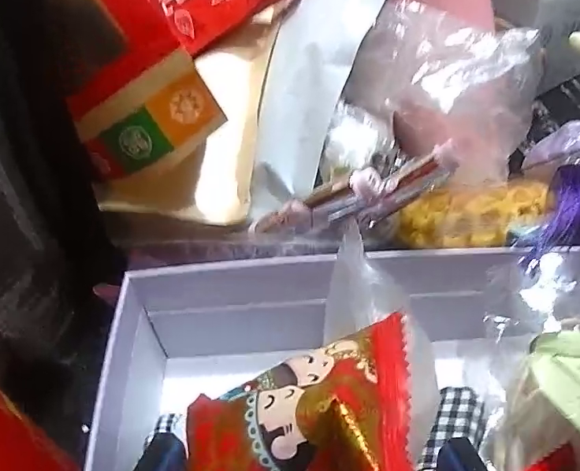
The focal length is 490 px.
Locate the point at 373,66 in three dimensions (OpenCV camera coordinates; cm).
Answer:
(3.4, -7.1, 19.2)

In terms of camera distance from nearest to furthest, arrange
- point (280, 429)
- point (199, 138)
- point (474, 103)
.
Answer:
point (280, 429) → point (474, 103) → point (199, 138)

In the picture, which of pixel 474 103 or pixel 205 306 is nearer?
pixel 474 103

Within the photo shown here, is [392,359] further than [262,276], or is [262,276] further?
[262,276]

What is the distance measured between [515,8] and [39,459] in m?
0.408

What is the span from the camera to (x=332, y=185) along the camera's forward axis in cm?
18.5

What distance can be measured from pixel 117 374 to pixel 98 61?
10.6cm

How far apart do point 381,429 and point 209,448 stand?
0.043 metres

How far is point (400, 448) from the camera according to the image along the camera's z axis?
9.1 centimetres

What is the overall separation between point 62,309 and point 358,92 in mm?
153

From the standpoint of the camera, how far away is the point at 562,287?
0.167 metres

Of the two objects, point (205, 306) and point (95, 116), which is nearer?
point (95, 116)

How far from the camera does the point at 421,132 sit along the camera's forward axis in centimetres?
18.1

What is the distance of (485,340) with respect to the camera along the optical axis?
0.187 metres

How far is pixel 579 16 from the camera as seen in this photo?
0.351 metres

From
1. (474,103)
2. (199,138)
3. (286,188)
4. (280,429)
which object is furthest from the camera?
(286,188)

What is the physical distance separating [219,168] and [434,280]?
0.097 meters

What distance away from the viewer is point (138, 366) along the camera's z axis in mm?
173

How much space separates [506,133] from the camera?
201 mm

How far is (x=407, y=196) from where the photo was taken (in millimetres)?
179

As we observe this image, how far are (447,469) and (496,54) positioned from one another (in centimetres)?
13.9

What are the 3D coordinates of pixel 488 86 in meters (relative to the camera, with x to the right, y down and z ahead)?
(0.066, -0.053, 0.151)

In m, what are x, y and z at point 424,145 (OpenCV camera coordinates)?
(0.051, -0.036, 0.181)
